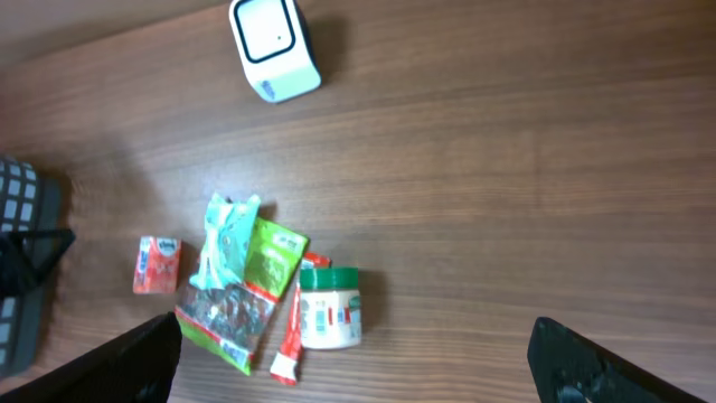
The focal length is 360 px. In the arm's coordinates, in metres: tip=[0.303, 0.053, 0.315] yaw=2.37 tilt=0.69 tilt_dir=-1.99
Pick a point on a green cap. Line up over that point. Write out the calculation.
Green cap: at (337, 278)
Spot straight below the gripper: (435, 291)
Offset right in the picture ≈ -0.096 m
Offset up in the picture ≈ 0.014 m
Picture right, in the arm's axes = (cos(yaw), sin(yaw)) = (cos(2.37), sin(2.37)) = (-0.717, 0.697)
Picture up, in the arm's axes = (-sin(yaw), cos(yaw)) = (-0.697, -0.717)
Move = offset right × picture right + offset up × picture up = -0.096 × (-0.717, 0.697) + 0.014 × (-0.697, -0.717) = (0.059, -0.077) m
New position = tip + move = (0.303, 0.053) + (0.059, -0.077) = (0.362, -0.024) m
Distance to move = √(0.059² + (-0.077)²) = 0.097 m
Already lined up (within 0.02 m)? 0.097 ≥ 0.02, so no
